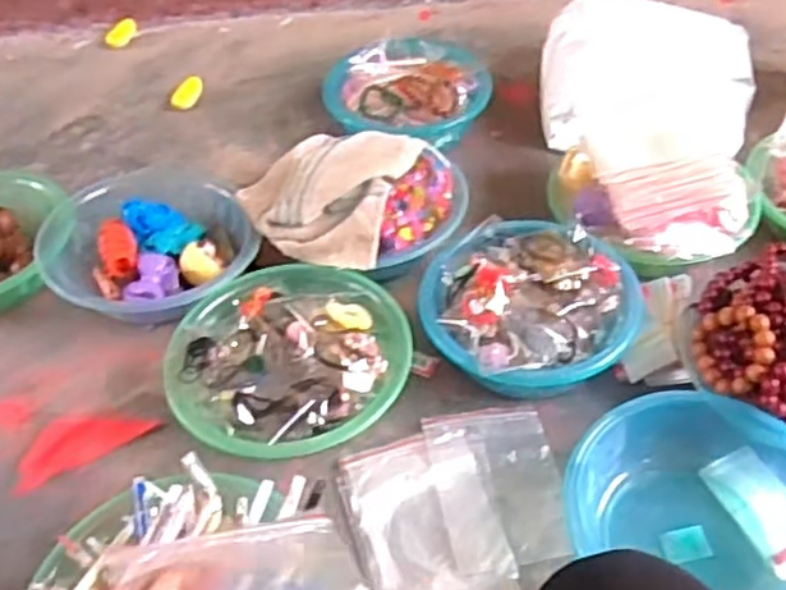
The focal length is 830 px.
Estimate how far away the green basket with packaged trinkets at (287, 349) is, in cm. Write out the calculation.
Endpoints: (162, 363), (412, 363)
Physical size: about 25.3 cm
Apparent size = 412 - 162 = 250 px
Depth = focal length * physical size / apparent size = 830 * 25.3 / 250 = 84.0 cm
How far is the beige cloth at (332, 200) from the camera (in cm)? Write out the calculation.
Endpoints: (238, 198), (427, 143)
Physical size: about 22.6 cm
Apparent size = sqrt((427 - 238)^2 + (198 - 143)^2) = 197 px
Depth = focal length * physical size / apparent size = 830 * 22.6 / 197 = 95.2 cm
